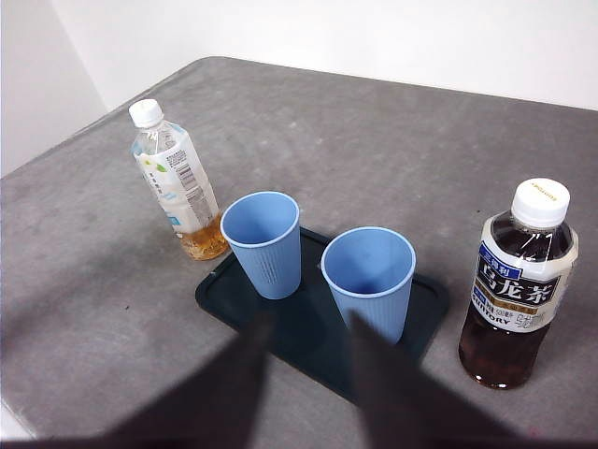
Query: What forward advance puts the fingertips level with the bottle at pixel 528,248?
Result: Approx. 5.6 inches.
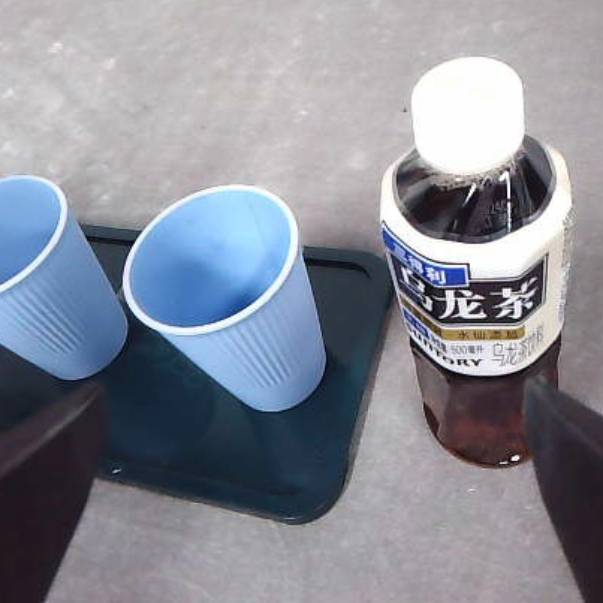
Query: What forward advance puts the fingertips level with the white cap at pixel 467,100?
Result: Approx. 3.3 inches.
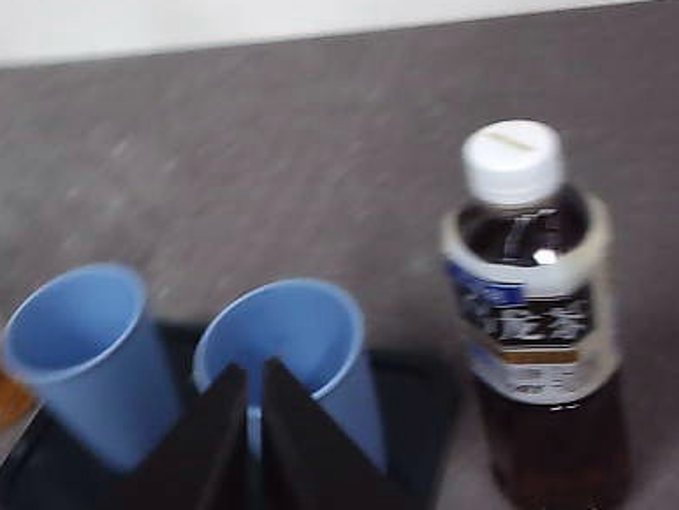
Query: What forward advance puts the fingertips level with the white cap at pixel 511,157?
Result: Approx. 6.4 inches.
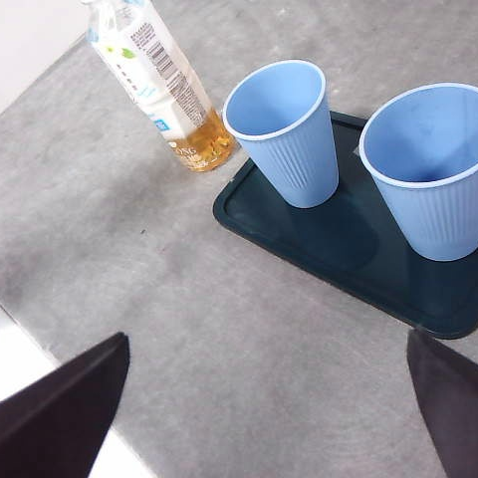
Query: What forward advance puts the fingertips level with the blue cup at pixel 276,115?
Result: Approx. 11.6 inches.
